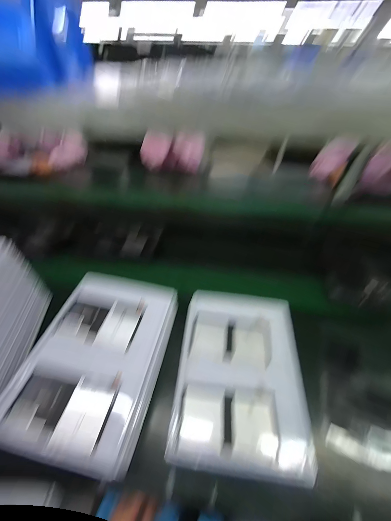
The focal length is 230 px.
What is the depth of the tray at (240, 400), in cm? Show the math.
Edges: (237, 294), (237, 477)
Actual size ≈ 38.6 cm
Apparent size = 477 - 294 = 183 px
Distance = focal length * actual size / apparent size = 230 * 38.6 / 183 = 48.5 cm
